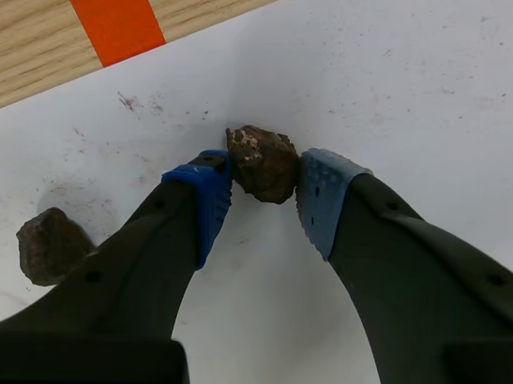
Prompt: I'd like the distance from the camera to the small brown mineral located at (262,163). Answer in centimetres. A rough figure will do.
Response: about 13 cm

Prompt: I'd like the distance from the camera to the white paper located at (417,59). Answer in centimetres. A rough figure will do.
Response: about 11 cm

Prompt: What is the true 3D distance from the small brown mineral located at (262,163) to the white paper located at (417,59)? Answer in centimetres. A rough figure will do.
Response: about 6 cm

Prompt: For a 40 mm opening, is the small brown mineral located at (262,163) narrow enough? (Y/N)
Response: Y

